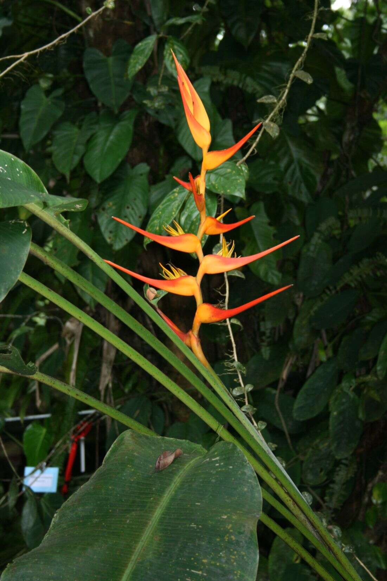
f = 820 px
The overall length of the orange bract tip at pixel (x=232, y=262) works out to 0.14 m.
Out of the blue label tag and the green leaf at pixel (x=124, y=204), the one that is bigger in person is the green leaf.
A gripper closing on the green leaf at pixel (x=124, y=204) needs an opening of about 0.09 m.
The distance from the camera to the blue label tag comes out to 2.11 m.
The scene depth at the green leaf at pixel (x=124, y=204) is 1.78 m.
